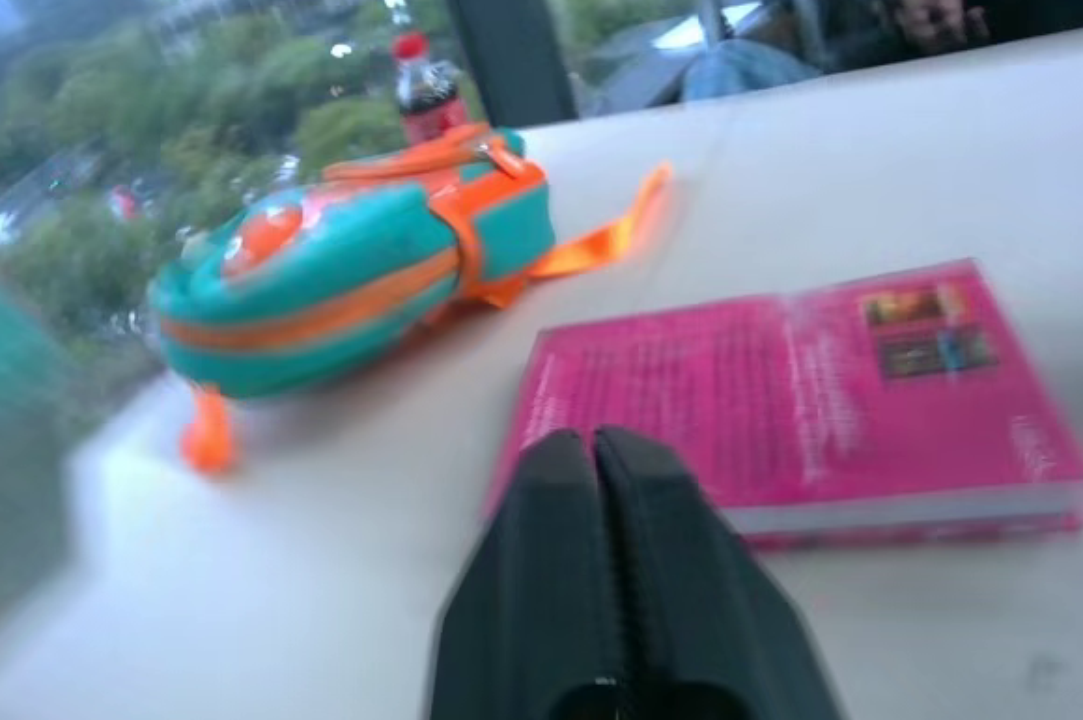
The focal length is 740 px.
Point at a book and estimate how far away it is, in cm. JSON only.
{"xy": [874, 411], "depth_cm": 27.0}
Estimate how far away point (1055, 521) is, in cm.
23.4
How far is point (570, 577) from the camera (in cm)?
6.7
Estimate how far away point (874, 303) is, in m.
0.32
